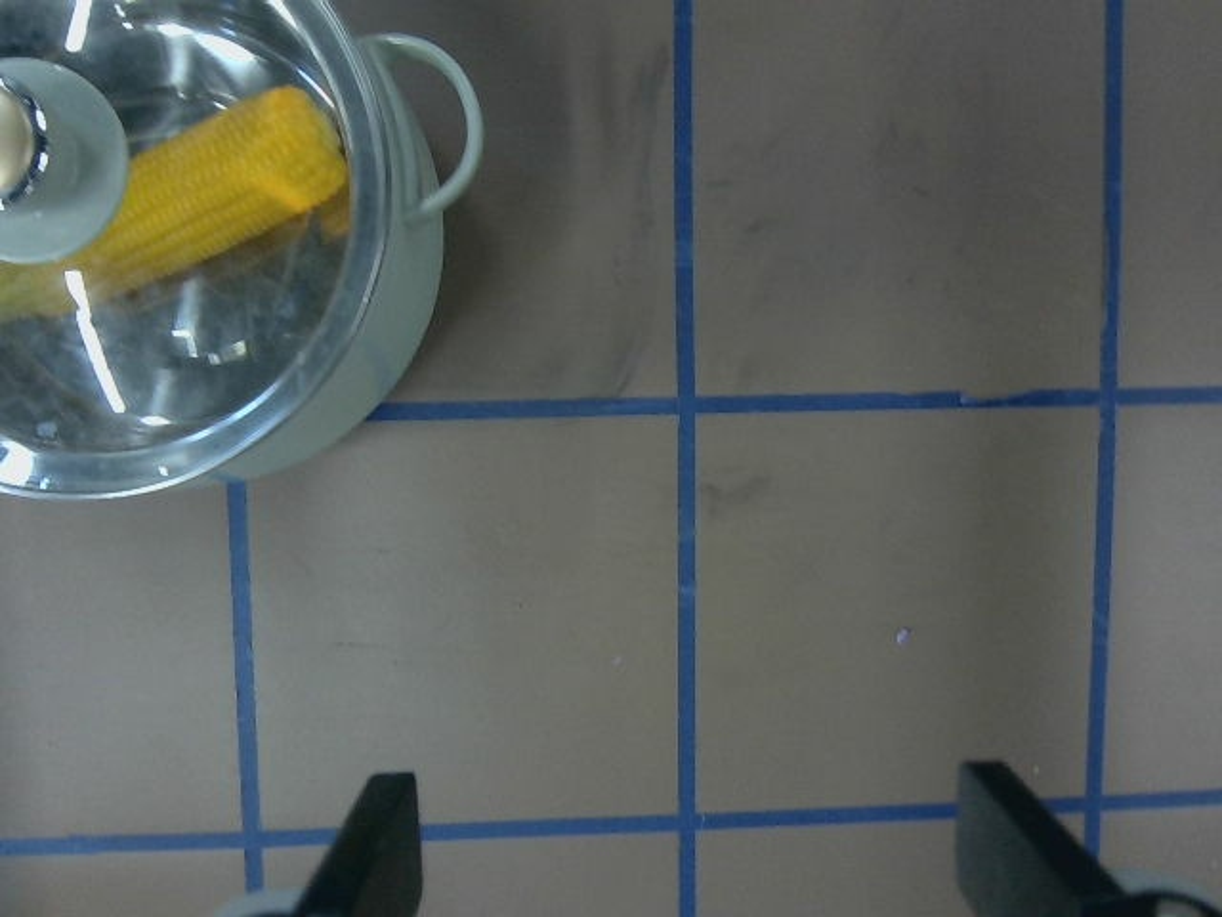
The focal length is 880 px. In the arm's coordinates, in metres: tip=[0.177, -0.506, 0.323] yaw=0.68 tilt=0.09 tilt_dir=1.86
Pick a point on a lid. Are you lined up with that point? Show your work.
Lid: pixel (188, 262)
Going straight down, the gripper lands at: (620, 560)
Error right in the picture ≈ -0.177 m
Error up in the picture ≈ 0.138 m
Picture right, in the arm's axes = (cos(yaw), sin(yaw)) = (cos(0.68), sin(0.68)) = (0.778, 0.629)
Picture up, in the arm's axes = (-sin(yaw), cos(yaw)) = (-0.629, 0.778)
Move = error right × picture right + error up × picture up = -0.177 × (0.778, 0.629) + 0.138 × (-0.629, 0.778) = (-0.225, -0.004) m
Target = tip + move = (0.177, -0.506) + (-0.225, -0.004) = (-0.048, -0.510) m
Length of the move = √((-0.225)² + (-0.004)²) = 0.225 m
Lined up (within 0.02 m)? 0.225 ≥ 0.02, so no
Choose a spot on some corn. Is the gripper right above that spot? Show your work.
Corn: pixel (260, 163)
Going straight down, the gripper lands at: (620, 560)
Error right in the picture ≈ -0.145 m
Error up in the picture ≈ 0.177 m
Picture right, in the arm's axes = (cos(yaw), sin(yaw)) = (cos(0.68), sin(0.68)) = (0.778, 0.629)
Picture up, in the arm's axes = (-sin(yaw), cos(yaw)) = (-0.629, 0.778)
Move = error right × picture right + error up × picture up = -0.145 × (0.778, 0.629) + 0.177 × (-0.629, 0.778) = (-0.224, 0.047) m
Target = tip + move = (0.177, -0.506) + (-0.224, 0.047) = (-0.047, -0.459) m
Length of the move = √((-0.224)² + 0.047²) = 0.229 m
Lined up (within 0.02 m)? 0.229 ≥ 0.02, so no
